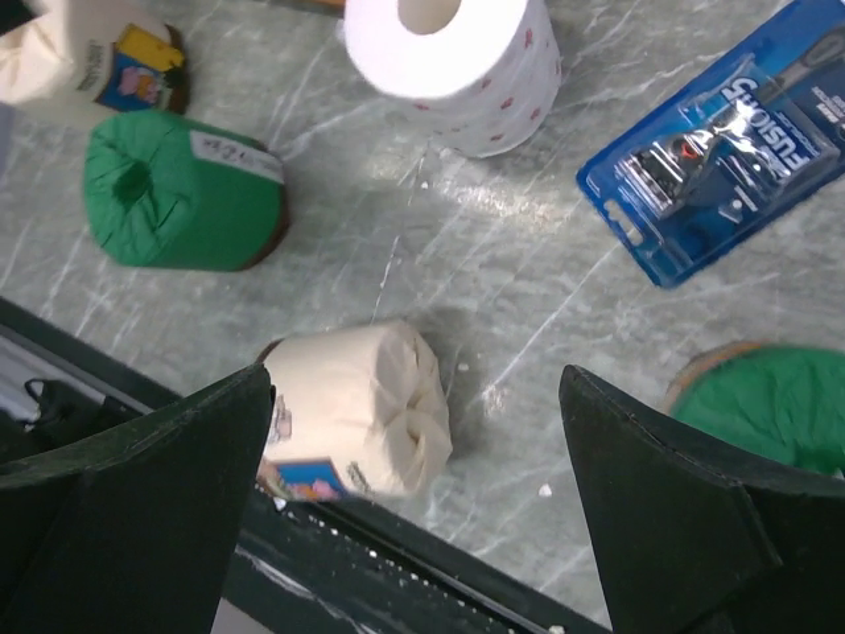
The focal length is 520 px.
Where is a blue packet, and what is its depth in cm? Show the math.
Position in the image: (746, 141)
Endpoints: (697, 77), (796, 204)
Apparent size = √((796 − 697)² + (204 − 77)²) = 161 px
Actual size ≈ 10.1 cm
Depth = focal length × actual size / apparent size = 520 × 10.1 / 161 = 32.6 cm
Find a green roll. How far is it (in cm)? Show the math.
Position in the image: (182, 192)
Endpoints: (181, 268), (191, 120)
Apparent size = √((191 − 181)² + (268 − 120)²) = 148 px
Actual size ≈ 10.6 cm
Depth = focal length × actual size / apparent size = 520 × 10.6 / 148 = 37.2 cm
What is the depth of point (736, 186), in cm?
32.0
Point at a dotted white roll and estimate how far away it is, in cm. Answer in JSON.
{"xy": [468, 66], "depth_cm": 26.9}
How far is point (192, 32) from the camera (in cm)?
48.3
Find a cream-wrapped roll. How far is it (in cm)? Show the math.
Position in the image: (359, 428)
Endpoints: (349, 330), (356, 495)
Apparent size = √((356 − 349)² + (495 − 330)²) = 165 px
Actual size ≈ 10.4 cm
Depth = focal length × actual size / apparent size = 520 × 10.4 / 165 = 32.8 cm
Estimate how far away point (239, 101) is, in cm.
46.5
